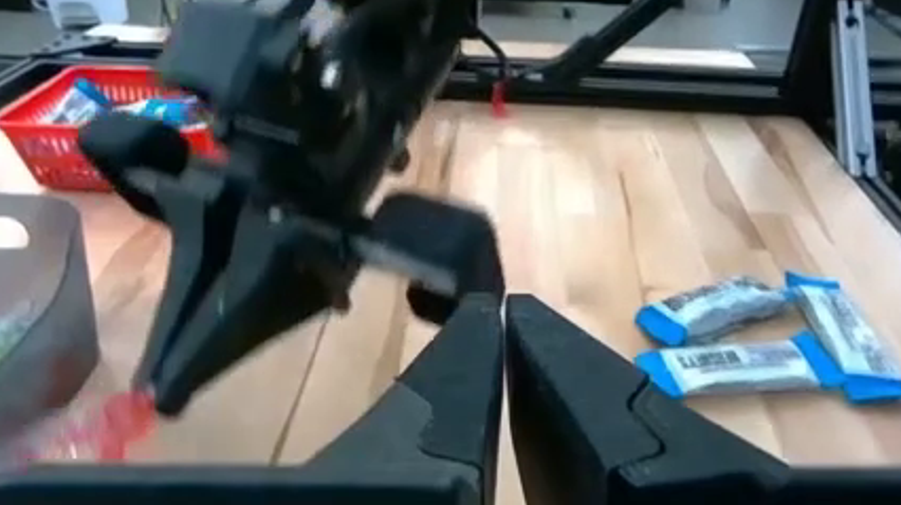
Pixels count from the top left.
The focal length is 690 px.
Input: Jaw opening for the packet near [690, 320]?
Output: 27 mm
Input: Estimate how far from the lens the packet near [690, 320] is.
Output: 357 mm
